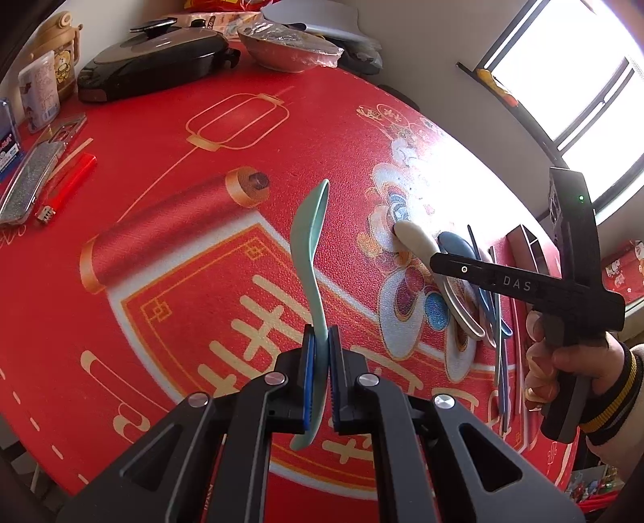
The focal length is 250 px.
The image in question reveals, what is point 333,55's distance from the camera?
304 mm

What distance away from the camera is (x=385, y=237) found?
0.228 meters

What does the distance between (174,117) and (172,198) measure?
13.0 cm

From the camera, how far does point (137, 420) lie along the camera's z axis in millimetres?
95

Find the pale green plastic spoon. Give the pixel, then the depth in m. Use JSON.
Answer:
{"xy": [311, 258], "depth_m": 0.116}

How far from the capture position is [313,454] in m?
0.124

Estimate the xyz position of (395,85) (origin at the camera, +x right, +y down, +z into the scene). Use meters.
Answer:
(0.369, -0.893, 0.932)

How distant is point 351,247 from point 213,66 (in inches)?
14.05

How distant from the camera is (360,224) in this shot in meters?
0.224

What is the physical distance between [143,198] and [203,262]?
8.1cm

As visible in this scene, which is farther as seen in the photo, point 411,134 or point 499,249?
point 411,134

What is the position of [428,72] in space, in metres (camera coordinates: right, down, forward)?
(0.512, -0.928, 0.817)

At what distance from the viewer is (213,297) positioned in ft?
0.489

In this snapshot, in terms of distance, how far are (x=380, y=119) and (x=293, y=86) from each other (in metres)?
0.157

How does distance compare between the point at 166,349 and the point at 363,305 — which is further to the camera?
the point at 363,305

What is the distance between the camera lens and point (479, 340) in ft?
0.684

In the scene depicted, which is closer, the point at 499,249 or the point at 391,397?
the point at 391,397

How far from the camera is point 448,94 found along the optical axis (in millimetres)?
864
